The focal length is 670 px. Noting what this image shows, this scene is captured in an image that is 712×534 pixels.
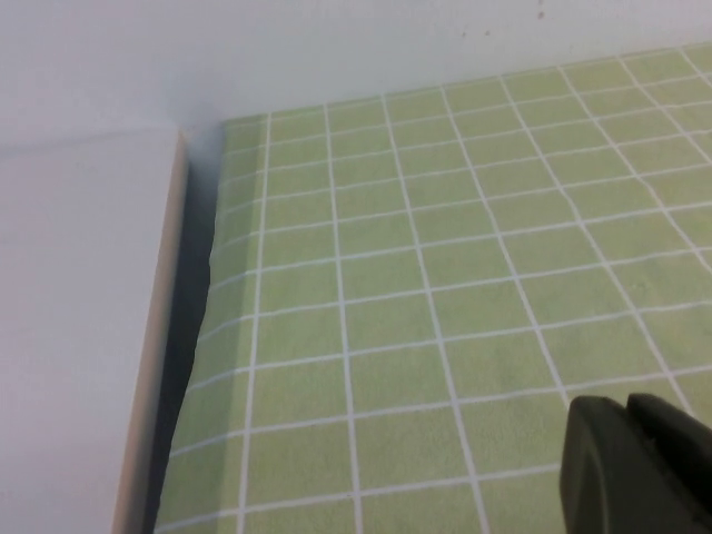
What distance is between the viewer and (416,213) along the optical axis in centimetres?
45.0

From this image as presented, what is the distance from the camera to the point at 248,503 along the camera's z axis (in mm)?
296

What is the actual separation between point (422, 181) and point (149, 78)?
0.261 m

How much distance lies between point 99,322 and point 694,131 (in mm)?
421

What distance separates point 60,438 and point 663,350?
30.2 centimetres

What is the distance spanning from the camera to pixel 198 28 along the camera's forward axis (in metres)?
0.548

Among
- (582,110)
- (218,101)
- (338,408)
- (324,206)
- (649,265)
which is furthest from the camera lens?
(218,101)

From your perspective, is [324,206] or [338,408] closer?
[338,408]

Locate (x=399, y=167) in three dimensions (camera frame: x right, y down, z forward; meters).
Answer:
(0.036, -0.081, 0.499)

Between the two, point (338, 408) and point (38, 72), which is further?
point (38, 72)

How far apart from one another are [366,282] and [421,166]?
0.134 metres

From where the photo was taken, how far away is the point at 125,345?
389mm

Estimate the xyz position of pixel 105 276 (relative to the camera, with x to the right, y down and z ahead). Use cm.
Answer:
(-16.2, 0.0, 44.3)

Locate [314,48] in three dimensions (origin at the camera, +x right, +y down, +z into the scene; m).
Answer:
(-0.031, -0.192, 0.568)

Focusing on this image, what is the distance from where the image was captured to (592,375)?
12.75 inches

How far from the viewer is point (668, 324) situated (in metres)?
0.342

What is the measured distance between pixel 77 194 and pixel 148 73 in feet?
0.398

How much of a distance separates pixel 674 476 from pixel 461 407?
0.238 m

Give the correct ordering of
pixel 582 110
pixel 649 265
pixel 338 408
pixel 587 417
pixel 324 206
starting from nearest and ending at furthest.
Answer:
pixel 587 417 < pixel 338 408 < pixel 649 265 < pixel 324 206 < pixel 582 110

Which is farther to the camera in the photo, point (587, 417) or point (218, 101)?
point (218, 101)

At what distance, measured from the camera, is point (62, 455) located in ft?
1.091

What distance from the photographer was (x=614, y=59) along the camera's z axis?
0.586m

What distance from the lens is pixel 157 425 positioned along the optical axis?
1.273ft
